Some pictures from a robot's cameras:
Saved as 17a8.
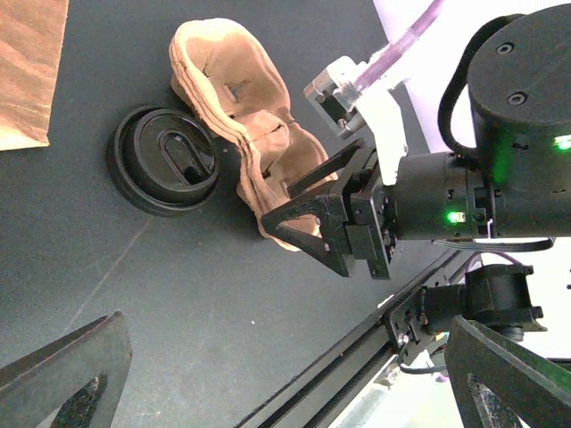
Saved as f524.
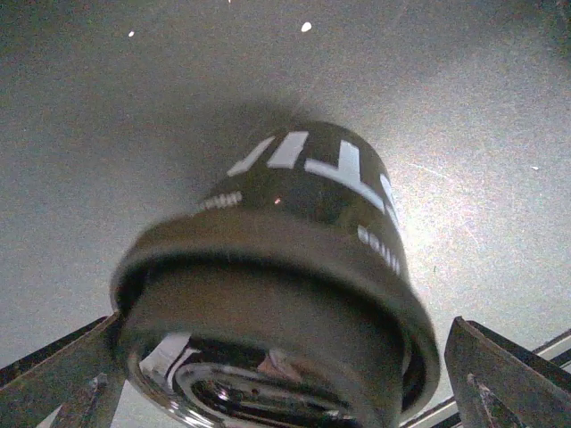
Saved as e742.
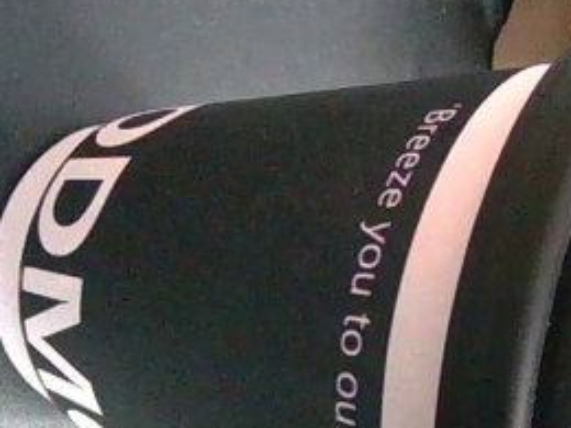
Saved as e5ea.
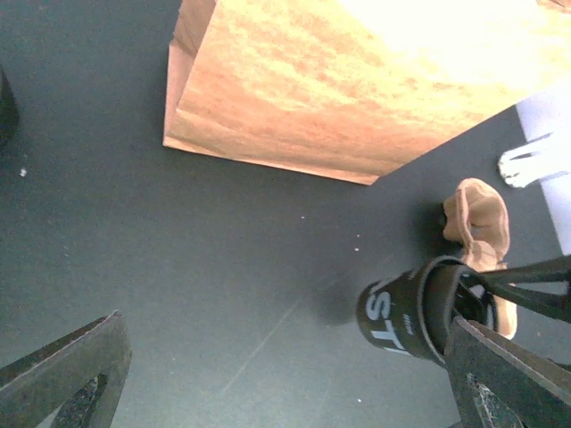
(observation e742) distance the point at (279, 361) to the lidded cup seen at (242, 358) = 0.7 centimeters
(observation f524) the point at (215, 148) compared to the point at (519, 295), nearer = the point at (215, 148)
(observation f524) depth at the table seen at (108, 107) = 16.6 centimeters
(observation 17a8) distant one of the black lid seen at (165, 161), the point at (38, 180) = the black lid seen at (165, 161)
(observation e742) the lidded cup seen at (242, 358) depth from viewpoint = 11.2 centimeters
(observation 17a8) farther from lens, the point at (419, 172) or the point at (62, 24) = the point at (419, 172)
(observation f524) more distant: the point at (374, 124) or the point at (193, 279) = the point at (374, 124)
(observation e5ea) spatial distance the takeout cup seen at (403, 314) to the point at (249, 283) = 14.5 centimeters
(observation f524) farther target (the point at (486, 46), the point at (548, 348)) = the point at (548, 348)
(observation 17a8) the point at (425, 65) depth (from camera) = 71.7 centimeters
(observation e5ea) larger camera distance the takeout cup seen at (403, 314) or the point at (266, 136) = the point at (266, 136)
